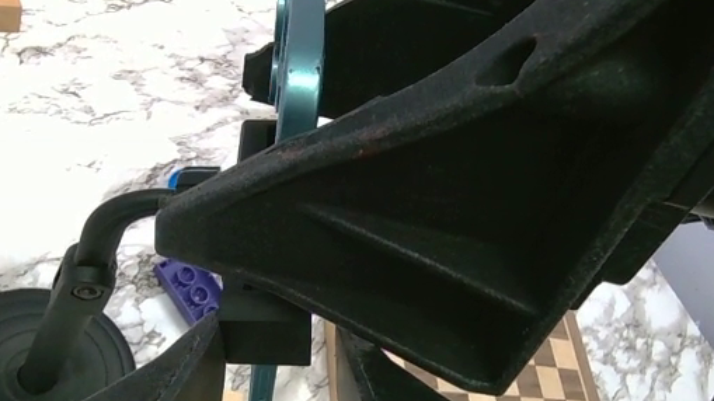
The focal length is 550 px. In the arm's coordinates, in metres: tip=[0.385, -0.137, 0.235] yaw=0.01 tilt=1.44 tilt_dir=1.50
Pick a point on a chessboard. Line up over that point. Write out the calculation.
Chessboard: pixel (554, 390)
Going straight down, the gripper lands at: (280, 329)
Offset right in the image ≈ 0.372 m
Offset up in the image ≈ 0.092 m (measured in the arm's xy plane; from this camera angle, the point appears below the landing spot)
Image right, in the arm's axes = (cos(yaw), sin(yaw)) = (cos(0.01), sin(0.01)) = (1.000, 0.010)
Image up, in the arm's axes = (-sin(yaw), cos(yaw)) = (-0.010, 1.000)
Move = offset right × image right + offset up × image up = 0.372 × (1.000, 0.010) + 0.092 × (-0.010, 1.000) = (0.371, 0.096) m
New position = tip + move = (0.385, -0.137) + (0.371, 0.096) = (0.756, -0.041) m
Length of the move = √(0.371² + 0.096²) = 0.383 m
Already lined up (within 0.02 m)? 0.383 ≥ 0.02, so no
